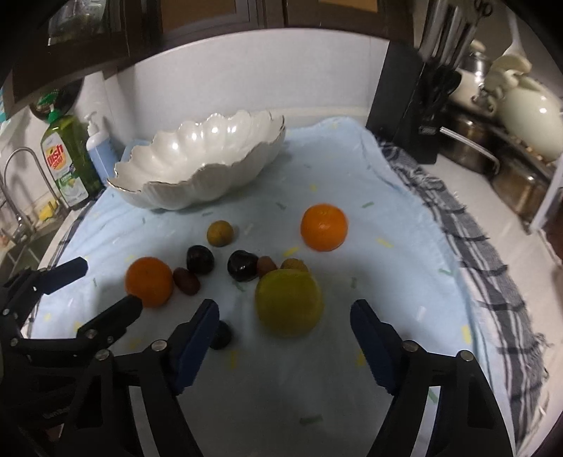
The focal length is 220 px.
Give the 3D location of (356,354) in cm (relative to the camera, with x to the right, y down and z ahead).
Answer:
(5.0, 7.9, 13.1)

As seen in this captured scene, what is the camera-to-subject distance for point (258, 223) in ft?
0.75

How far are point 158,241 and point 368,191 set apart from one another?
0.26 metres

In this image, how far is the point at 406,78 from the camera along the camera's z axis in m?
0.23

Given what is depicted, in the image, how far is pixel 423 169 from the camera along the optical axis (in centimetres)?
29.4

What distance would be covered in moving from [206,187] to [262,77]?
30.6 centimetres

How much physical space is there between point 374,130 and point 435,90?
18.2 cm

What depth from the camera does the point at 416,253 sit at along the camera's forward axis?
7.12 inches

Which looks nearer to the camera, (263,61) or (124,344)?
(124,344)

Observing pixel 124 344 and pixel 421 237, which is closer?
pixel 124 344

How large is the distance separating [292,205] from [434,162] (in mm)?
313

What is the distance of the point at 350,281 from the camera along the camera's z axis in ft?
0.57

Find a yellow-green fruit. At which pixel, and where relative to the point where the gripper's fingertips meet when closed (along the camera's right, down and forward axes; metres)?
[289, 302], offset (0.002, -0.001, -0.005)

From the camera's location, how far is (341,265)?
18.4cm

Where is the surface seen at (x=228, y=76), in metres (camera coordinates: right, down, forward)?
(-0.112, -0.330, 0.327)

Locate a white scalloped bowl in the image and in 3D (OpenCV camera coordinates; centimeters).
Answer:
(176, 199), at (-11.7, -4.6, 21.0)

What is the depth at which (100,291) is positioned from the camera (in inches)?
6.90

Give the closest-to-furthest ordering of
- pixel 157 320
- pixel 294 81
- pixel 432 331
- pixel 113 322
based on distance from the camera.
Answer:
pixel 113 322
pixel 432 331
pixel 157 320
pixel 294 81

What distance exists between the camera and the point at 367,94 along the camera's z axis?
0.39 metres

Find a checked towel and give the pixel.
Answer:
(486,264)
